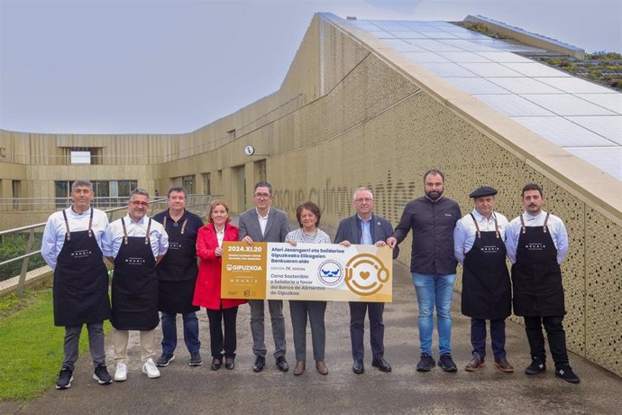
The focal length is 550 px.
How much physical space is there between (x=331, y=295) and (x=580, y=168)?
3.14m

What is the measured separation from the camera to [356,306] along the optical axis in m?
5.37

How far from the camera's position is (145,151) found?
5456cm

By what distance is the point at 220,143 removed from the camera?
4528 centimetres

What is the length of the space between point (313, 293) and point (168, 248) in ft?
4.85

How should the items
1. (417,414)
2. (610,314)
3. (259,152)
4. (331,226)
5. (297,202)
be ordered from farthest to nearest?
(259,152)
(297,202)
(331,226)
(610,314)
(417,414)

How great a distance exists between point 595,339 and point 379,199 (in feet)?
29.4

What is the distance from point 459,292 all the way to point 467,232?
152 inches

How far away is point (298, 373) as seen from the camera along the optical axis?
5137mm

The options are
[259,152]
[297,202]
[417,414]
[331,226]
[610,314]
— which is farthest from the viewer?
[259,152]

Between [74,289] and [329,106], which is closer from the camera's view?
[74,289]

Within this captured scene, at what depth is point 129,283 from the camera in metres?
5.07

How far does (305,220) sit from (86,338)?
313 cm

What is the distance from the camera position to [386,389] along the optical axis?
474 cm

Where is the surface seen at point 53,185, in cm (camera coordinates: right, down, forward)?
(-2267, -195, 4850)

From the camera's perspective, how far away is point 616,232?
4902 mm

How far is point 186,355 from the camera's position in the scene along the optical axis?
585 cm

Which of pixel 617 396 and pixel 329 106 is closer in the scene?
pixel 617 396

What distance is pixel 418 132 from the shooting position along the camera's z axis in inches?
424

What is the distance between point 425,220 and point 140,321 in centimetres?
284

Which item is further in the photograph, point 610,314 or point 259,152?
point 259,152

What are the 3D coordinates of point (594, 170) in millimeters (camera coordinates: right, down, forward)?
(3120, -402, 6059)

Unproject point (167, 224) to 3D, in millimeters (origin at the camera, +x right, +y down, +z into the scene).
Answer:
(-1419, 165, 5434)
